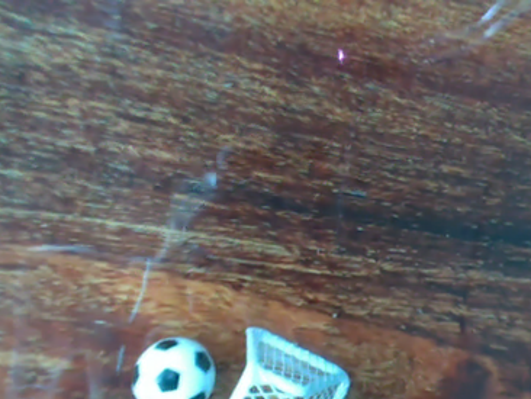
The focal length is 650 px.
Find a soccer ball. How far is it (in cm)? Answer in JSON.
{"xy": [176, 370], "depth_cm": 28.8}
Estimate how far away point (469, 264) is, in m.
0.343
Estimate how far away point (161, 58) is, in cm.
30.1
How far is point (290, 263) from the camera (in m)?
0.325
